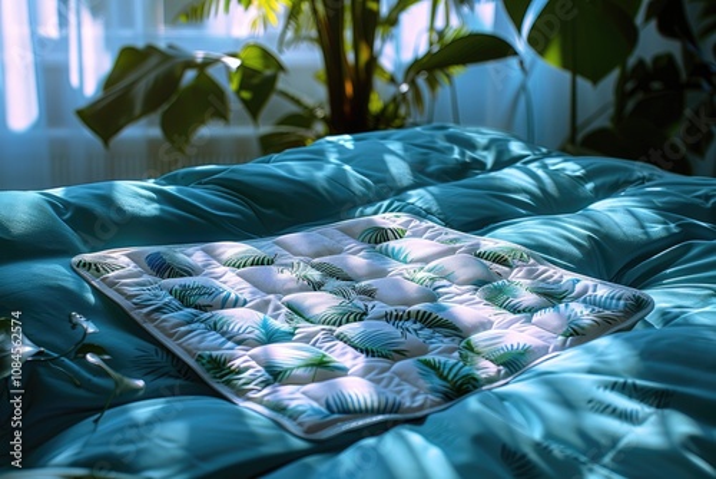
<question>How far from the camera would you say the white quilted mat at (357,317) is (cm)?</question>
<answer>Roughly 219.0 cm.</answer>
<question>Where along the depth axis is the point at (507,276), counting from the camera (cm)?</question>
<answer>Roughly 237.2 cm.</answer>
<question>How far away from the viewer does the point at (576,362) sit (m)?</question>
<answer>Roughly 2.008 m.</answer>
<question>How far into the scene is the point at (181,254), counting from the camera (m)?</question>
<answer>Roughly 2.360 m.</answer>
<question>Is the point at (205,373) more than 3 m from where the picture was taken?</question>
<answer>No.</answer>
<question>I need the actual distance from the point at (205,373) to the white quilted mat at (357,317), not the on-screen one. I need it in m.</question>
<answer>Roughly 0.267 m.</answer>
